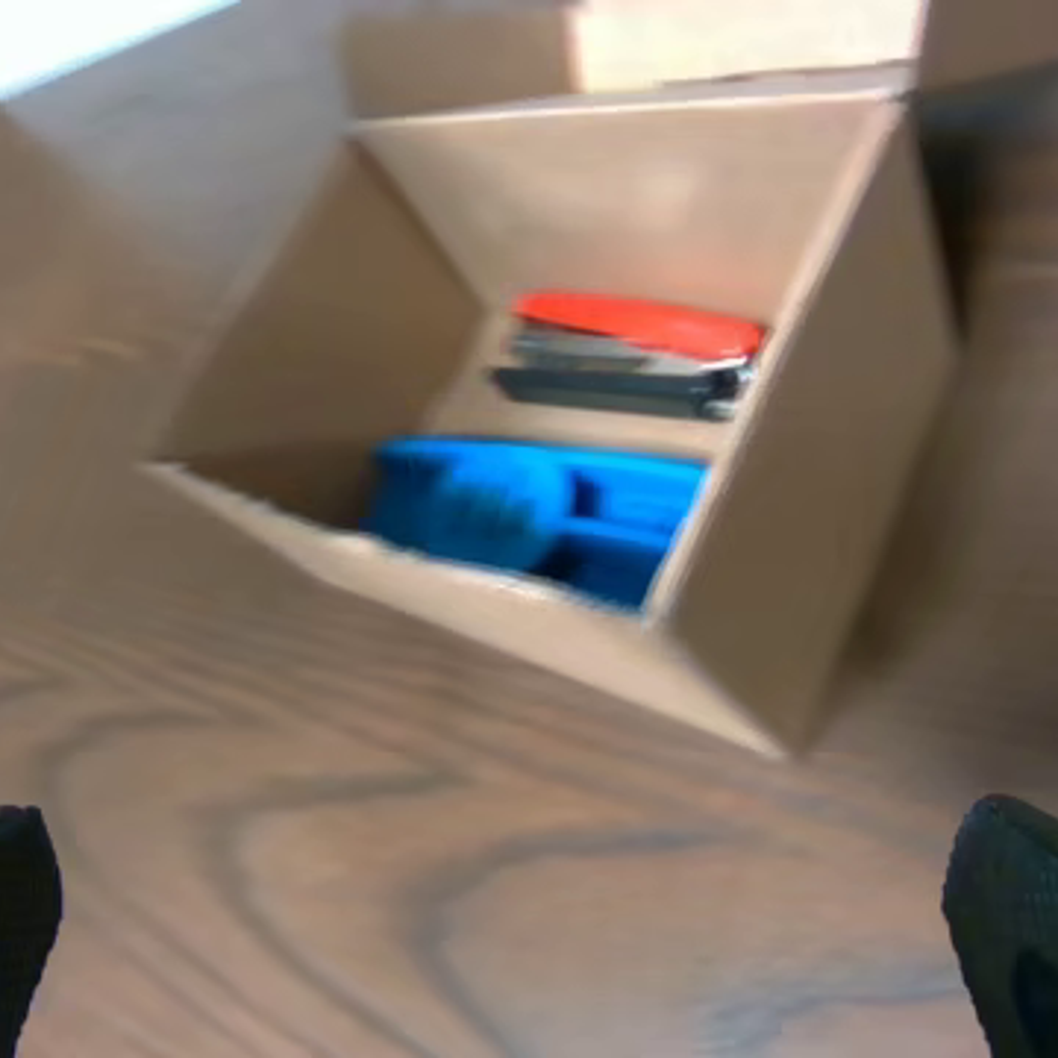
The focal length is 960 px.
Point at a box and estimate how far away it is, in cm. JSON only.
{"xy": [724, 195], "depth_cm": 26.5}
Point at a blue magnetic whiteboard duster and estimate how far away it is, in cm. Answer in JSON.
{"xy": [553, 512], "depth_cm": 29.2}
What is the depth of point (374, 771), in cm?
31.7
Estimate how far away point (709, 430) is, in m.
0.309
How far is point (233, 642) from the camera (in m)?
0.381
